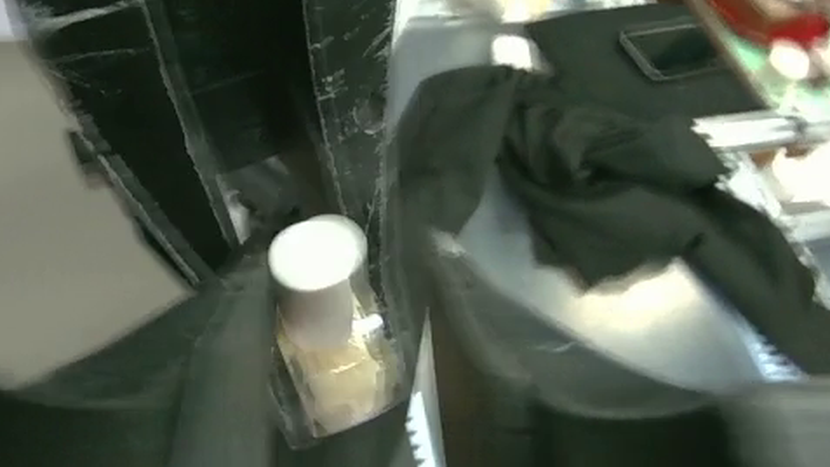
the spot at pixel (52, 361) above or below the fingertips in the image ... Below.
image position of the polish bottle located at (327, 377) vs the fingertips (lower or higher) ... Lower.
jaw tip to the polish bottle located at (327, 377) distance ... 1.1 inches.
